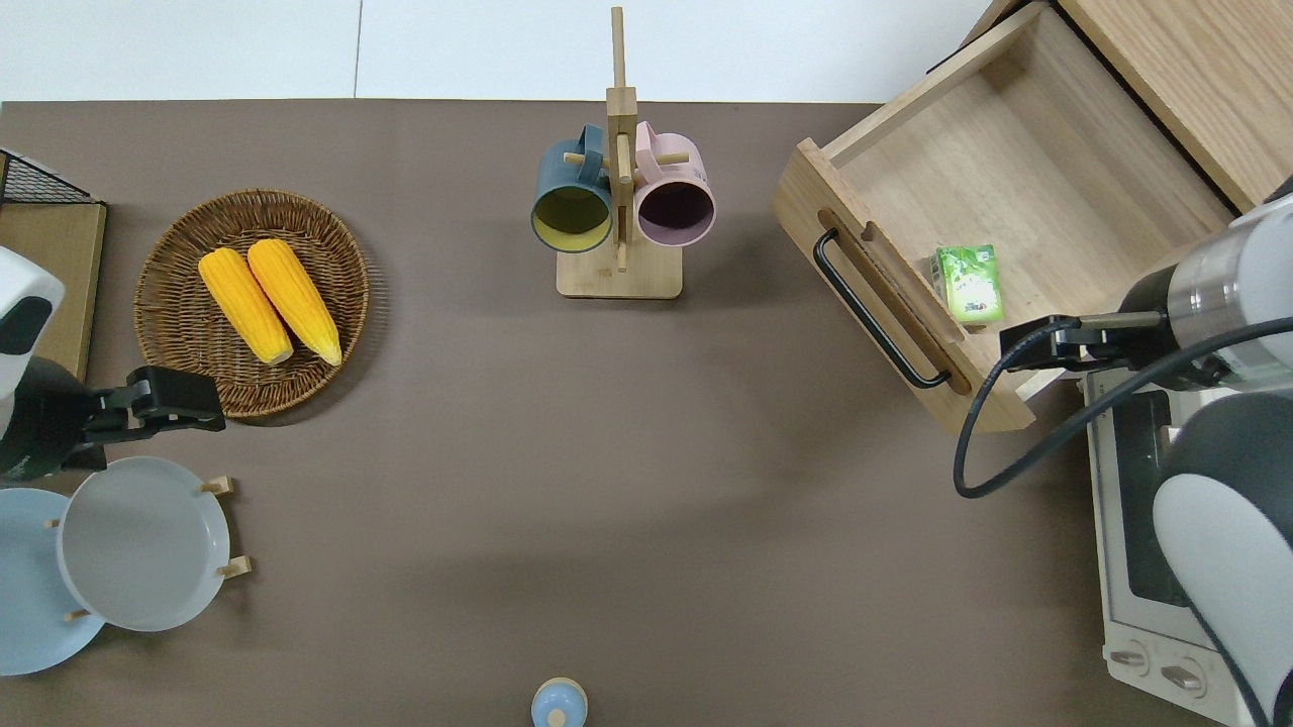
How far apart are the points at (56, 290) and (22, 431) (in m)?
0.08
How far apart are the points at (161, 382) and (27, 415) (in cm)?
7.1
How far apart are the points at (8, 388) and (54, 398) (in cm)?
4.2
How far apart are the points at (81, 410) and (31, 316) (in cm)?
7.7
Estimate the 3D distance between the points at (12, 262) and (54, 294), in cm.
2.2
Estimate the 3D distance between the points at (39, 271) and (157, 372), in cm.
9.7
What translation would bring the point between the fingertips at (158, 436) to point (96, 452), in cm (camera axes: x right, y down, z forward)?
-4.1, 1.1, -0.7
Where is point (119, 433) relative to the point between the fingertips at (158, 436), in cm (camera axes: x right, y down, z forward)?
3.1, -1.0, -8.0
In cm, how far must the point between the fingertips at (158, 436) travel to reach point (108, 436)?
8.9
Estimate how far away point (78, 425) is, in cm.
40.2
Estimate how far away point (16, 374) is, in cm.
35.1
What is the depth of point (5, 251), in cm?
35.1
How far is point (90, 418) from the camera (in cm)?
41.7
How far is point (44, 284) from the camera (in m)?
0.35
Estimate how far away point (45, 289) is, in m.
0.35
